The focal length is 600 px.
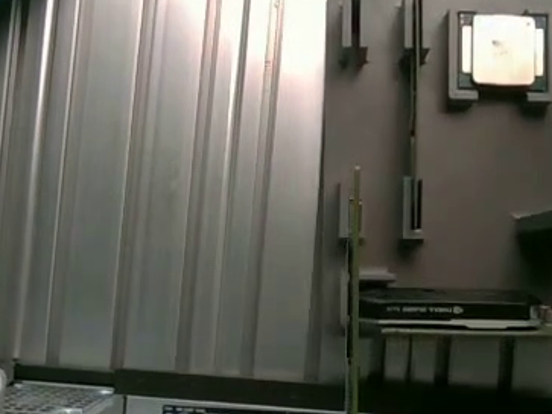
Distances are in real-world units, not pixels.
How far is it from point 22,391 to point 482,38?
1.094ft

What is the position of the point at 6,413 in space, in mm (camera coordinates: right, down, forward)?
(-131, 101, 295)

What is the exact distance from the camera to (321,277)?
36.3 cm

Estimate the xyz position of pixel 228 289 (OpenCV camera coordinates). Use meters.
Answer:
(-0.028, 0.051, 0.367)

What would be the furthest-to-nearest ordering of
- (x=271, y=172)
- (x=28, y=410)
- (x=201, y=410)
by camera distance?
(x=271, y=172), (x=201, y=410), (x=28, y=410)

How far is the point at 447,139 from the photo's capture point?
0.360 meters

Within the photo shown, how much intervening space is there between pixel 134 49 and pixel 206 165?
0.280 feet

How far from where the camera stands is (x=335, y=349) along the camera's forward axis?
35.9 cm

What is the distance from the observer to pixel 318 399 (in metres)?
0.343

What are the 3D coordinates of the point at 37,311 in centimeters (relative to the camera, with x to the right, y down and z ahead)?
(-14.5, 6.4, 37.4)

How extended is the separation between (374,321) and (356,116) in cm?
13.7

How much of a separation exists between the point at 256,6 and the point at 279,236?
0.146 meters

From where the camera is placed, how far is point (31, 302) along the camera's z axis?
37.5 cm

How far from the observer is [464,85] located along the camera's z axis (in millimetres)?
352

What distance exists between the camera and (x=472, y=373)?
1.168 ft

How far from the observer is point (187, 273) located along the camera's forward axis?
37.0cm

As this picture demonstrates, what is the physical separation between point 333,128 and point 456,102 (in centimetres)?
7.6

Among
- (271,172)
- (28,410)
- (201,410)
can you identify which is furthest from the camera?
(271,172)

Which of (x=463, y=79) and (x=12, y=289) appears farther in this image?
(x=12, y=289)

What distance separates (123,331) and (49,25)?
19.6cm

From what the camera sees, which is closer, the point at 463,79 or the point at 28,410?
the point at 28,410

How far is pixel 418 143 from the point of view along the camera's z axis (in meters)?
0.361

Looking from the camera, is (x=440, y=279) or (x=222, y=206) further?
(x=222, y=206)
